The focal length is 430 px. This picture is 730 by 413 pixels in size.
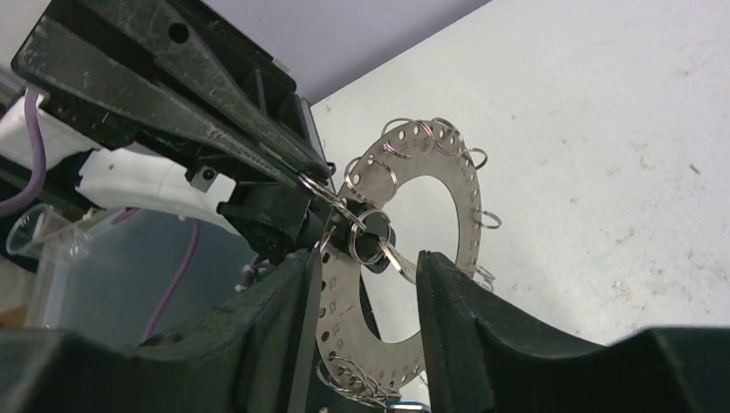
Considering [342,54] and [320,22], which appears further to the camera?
[342,54]

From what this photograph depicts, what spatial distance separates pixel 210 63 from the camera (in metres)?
0.170

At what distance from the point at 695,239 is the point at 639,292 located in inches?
2.71

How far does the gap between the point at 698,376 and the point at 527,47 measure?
61.3cm

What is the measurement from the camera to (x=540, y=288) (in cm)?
40.4

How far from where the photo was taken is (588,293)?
384mm

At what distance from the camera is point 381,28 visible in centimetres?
66.1

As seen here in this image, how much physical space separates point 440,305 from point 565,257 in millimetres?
340

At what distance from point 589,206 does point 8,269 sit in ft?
8.682

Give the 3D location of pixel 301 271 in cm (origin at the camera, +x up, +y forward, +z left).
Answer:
(-2.0, 13.1, 1.9)

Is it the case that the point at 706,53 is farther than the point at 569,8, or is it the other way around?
the point at 569,8

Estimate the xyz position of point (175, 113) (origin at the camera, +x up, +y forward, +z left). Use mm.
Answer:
(36, 171, 74)

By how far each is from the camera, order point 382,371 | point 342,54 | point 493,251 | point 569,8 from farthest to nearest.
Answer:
1. point 342,54
2. point 569,8
3. point 493,251
4. point 382,371

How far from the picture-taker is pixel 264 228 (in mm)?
426

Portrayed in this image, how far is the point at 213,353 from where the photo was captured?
0.063 metres

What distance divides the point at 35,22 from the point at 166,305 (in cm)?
51.2

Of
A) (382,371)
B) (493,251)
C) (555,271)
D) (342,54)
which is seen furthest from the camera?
(342,54)

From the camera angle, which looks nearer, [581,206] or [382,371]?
[382,371]

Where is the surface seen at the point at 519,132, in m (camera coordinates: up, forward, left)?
(0.088, 0.505, -0.182)

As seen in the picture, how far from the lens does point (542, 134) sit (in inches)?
19.31

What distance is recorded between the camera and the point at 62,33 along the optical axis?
0.163 meters

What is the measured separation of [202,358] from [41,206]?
2.890 feet

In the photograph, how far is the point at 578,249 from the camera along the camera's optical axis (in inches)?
16.04
